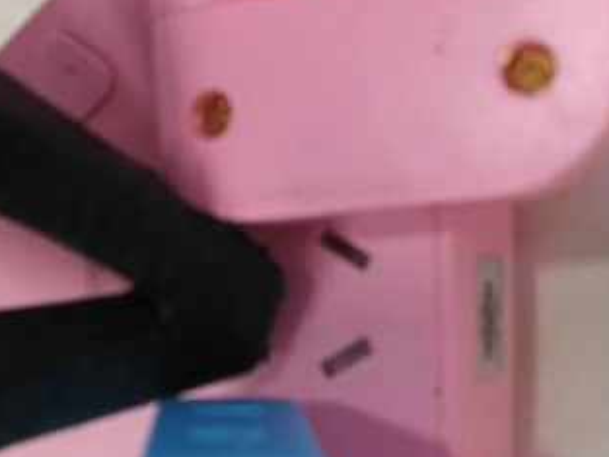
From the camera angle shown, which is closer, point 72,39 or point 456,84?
point 456,84

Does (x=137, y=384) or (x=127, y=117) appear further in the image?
(x=127, y=117)

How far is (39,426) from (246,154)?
0.04 m

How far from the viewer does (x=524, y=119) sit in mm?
96

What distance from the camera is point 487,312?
120mm

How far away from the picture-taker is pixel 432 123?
0.331ft

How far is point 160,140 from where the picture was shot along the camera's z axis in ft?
0.43

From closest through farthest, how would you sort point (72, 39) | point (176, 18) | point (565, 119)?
1. point (565, 119)
2. point (176, 18)
3. point (72, 39)

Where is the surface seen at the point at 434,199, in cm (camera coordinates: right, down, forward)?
(1.3, -0.3, 10.2)

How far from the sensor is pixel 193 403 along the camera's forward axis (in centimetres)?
11.1

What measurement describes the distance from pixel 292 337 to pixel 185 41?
0.04 meters

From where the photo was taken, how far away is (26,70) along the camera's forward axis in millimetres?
141

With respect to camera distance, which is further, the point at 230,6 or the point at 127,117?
the point at 127,117

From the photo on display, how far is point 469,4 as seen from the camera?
9.8cm

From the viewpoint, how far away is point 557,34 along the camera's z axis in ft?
0.31

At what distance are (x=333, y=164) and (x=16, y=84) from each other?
0.03 meters

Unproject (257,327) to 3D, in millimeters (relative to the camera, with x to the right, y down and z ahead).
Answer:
(-5, 12, 116)

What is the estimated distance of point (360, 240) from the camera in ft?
0.38

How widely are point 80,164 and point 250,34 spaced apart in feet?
0.09

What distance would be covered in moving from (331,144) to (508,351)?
40mm

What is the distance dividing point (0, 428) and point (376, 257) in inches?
1.81

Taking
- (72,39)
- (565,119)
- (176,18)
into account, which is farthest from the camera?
(72,39)

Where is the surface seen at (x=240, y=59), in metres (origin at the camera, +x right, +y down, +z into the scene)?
(-0.007, -0.019, 0.111)
